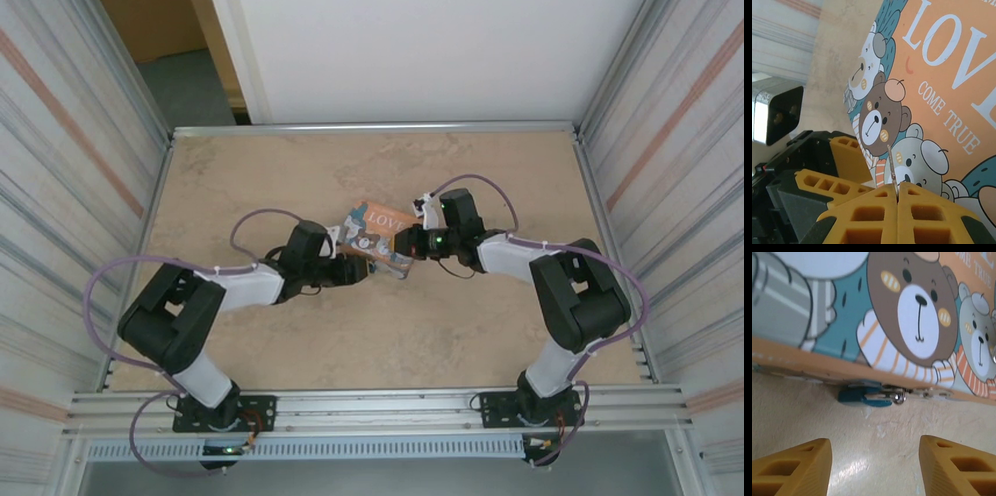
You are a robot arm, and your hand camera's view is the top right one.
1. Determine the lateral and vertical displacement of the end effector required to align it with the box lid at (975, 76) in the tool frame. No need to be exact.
Right by 3 cm, up by 5 cm.
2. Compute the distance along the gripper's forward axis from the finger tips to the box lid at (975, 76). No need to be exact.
Approx. 1 cm.
